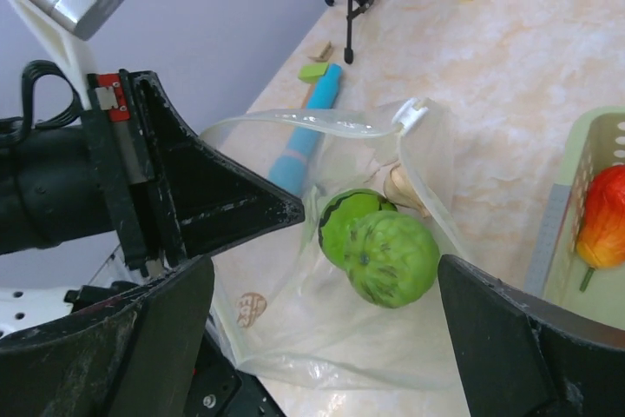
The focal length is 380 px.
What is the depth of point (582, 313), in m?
0.279
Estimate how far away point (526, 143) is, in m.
0.365
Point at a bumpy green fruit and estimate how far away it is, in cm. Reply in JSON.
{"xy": [391, 249], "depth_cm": 26.5}
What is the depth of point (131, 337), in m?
0.086
